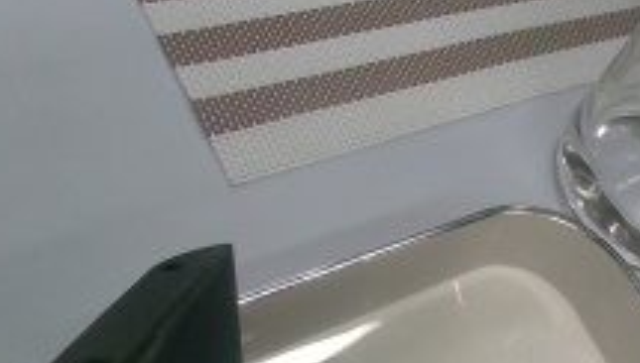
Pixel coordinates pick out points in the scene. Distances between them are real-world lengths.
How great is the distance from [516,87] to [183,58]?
0.334 feet

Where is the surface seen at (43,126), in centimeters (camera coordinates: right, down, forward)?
(-6.4, -1.2, 16.1)

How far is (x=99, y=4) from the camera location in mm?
183

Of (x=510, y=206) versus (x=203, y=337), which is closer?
(x=203, y=337)

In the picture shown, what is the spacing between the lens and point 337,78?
189 millimetres

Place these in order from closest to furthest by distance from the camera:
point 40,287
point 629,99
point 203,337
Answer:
point 203,337, point 40,287, point 629,99

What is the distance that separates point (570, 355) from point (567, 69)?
103mm

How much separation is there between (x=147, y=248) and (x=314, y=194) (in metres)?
0.043

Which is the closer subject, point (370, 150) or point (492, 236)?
point (492, 236)

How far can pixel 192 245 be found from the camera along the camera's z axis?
154 mm

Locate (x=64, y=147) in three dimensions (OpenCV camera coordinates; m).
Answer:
(-0.059, -0.007, 0.160)

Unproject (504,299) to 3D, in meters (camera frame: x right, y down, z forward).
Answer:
(0.048, 0.030, 0.161)

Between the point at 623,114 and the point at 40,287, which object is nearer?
the point at 40,287

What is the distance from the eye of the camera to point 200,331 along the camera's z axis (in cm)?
8.1

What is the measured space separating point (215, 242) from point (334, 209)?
0.031 metres

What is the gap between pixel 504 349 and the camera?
0.155m

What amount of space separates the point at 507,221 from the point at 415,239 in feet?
0.086

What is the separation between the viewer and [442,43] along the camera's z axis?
20.6 cm

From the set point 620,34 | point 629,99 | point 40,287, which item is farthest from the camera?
point 620,34

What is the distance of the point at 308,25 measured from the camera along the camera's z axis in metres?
0.196

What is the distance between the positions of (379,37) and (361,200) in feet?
0.191

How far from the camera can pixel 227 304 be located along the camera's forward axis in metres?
0.090

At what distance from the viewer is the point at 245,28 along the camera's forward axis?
0.623ft
